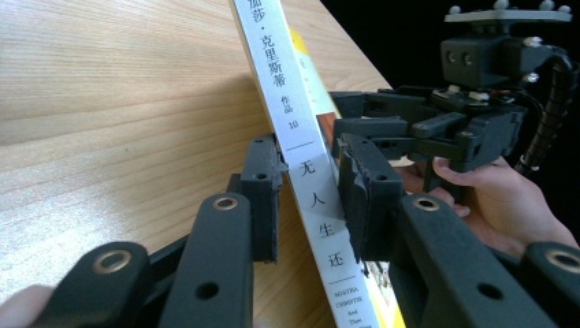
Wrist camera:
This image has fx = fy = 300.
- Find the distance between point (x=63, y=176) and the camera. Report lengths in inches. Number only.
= 5
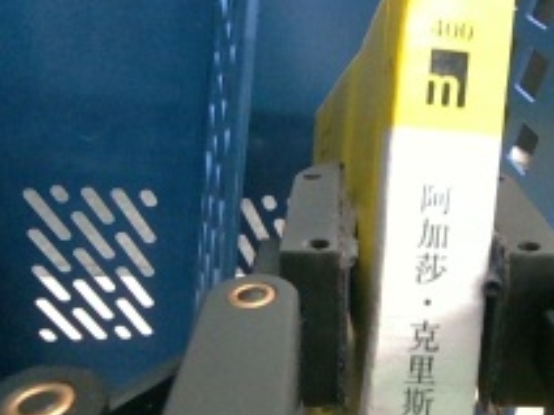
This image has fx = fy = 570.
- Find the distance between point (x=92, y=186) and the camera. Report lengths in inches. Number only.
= 9
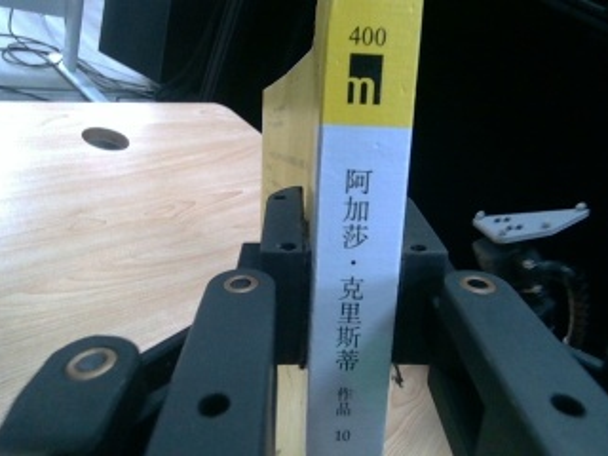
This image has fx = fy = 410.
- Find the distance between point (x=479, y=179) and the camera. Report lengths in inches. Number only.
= 48
